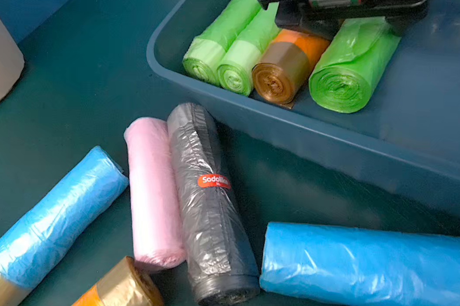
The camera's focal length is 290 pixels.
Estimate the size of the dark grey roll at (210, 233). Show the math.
Actual span ≈ 15.9 cm
Edges: (174, 109), (232, 304)
Span in the image = √((232 - 174)² + (304 - 109)²) = 203 px
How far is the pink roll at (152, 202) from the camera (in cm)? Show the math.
Actual span ≈ 13.3 cm
Edges: (141, 118), (162, 268)
Span in the image = √((162 - 141)² + (268 - 118)²) = 151 px
Depth = focal length · actual span / span in the image = 290 · 13.3 / 151 = 25.5 cm
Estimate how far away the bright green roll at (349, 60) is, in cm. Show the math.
Actual span ≈ 4.5 cm
Edges: (327, 49), (381, 77)
Span in the image = √((381 - 327)² + (77 - 49)²) = 61 px
Depth = focal length · actual span / span in the image = 290 · 4.5 / 61 = 21.4 cm
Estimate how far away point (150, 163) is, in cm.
25.8
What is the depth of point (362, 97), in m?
0.23
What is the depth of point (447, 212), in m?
0.19
